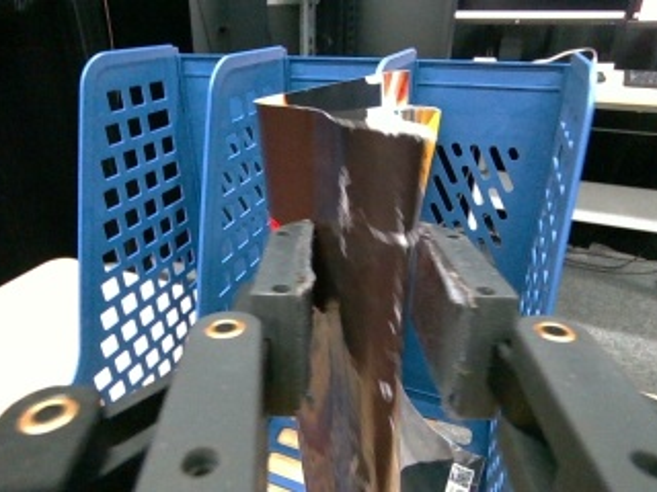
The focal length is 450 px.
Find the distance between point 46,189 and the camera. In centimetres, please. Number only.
131.2
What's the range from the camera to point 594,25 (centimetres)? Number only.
154.2
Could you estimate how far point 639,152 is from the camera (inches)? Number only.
61.5
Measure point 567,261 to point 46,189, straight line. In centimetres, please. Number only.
191.9
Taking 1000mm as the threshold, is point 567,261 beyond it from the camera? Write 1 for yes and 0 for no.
1
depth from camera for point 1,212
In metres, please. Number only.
1.235
